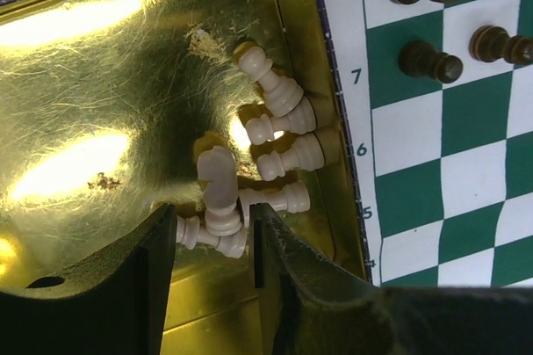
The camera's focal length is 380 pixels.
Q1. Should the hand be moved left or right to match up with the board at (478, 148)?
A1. For the board at (478, 148), it's right.

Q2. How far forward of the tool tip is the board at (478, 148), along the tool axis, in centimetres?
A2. Approximately 4.8 centimetres.

